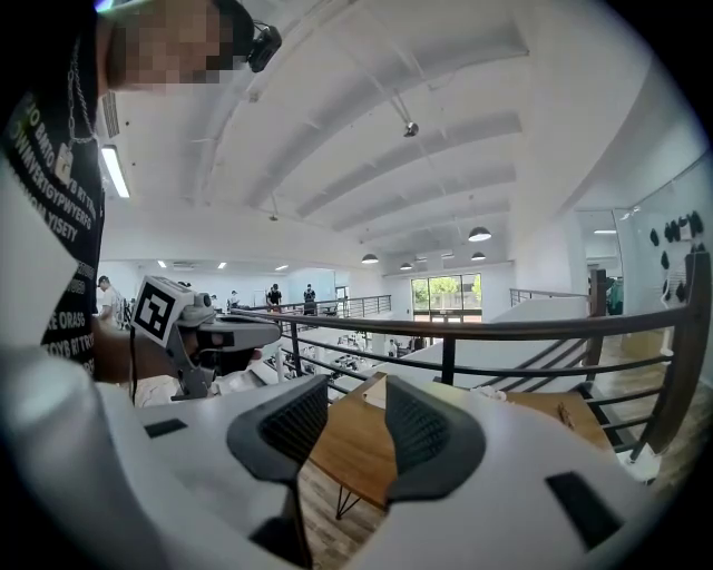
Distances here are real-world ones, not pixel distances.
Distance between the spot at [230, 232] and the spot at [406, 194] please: approx 471 centimeters
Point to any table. [357, 446]
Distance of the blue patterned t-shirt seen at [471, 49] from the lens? I don't see the blue patterned t-shirt anywhere in the frame.
